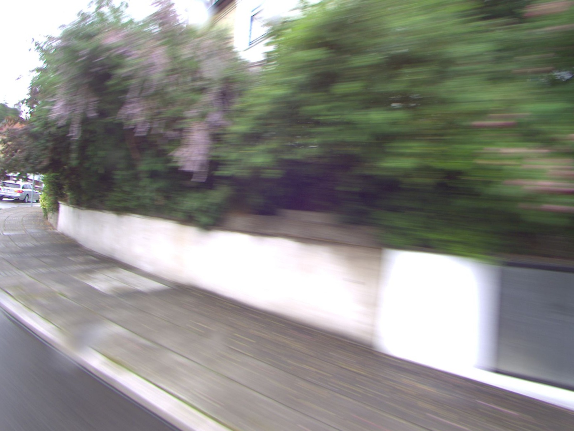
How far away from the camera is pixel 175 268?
6460 mm

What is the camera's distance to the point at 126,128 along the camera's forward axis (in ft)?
21.1

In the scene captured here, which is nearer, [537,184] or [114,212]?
[537,184]

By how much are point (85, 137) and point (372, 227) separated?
6.03 metres

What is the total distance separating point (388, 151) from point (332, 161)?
72 cm

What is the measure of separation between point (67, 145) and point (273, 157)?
5.41m

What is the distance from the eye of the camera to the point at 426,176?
3.60 metres

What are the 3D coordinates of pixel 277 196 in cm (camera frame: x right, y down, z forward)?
(-16, -29, 565)

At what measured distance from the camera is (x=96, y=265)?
23.6ft

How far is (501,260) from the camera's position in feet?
12.2

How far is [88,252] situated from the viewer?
846cm

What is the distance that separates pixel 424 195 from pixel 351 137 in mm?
1090

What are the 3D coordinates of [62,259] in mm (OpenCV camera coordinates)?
(-4715, 883, 7420)

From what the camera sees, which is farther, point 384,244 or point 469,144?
point 384,244

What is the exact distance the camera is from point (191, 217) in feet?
21.2

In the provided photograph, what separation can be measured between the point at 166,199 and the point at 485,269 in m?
5.28

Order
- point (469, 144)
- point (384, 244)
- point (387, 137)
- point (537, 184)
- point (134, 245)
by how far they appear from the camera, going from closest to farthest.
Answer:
point (537, 184) → point (469, 144) → point (387, 137) → point (384, 244) → point (134, 245)

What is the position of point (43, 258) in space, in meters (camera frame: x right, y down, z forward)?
(-5.06, 0.86, 7.35)

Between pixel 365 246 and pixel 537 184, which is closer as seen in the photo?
pixel 537 184

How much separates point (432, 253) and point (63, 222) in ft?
36.3

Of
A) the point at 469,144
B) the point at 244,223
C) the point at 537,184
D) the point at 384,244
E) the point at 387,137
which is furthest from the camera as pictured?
the point at 244,223

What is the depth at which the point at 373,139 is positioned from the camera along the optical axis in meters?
3.90

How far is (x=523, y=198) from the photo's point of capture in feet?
9.91
